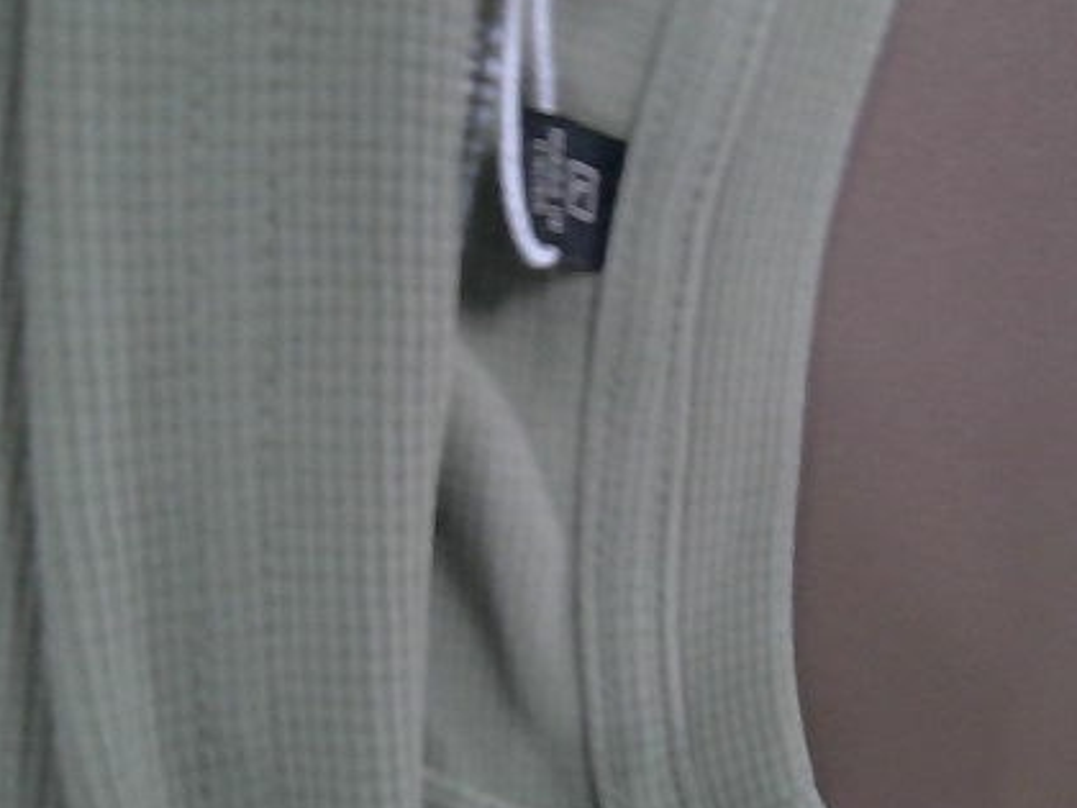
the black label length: 1.5 centimetres
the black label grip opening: 1.0 centimetres
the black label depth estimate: 13.8 centimetres
